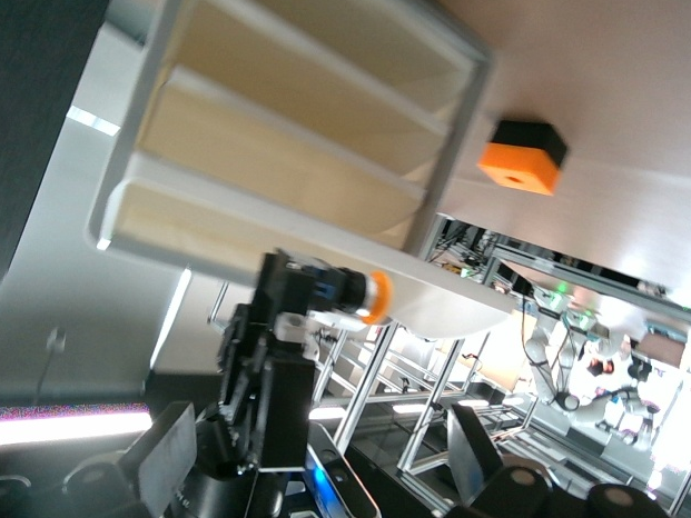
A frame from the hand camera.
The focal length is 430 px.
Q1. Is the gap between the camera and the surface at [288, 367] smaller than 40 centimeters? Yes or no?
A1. yes

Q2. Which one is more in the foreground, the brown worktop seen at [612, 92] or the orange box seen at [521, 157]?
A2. brown worktop

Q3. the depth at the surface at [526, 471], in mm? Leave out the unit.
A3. 104

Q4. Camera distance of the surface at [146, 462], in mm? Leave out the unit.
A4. 115

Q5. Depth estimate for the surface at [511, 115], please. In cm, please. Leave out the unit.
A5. 53.2

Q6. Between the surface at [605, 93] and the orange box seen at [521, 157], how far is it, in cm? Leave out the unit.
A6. 13.0

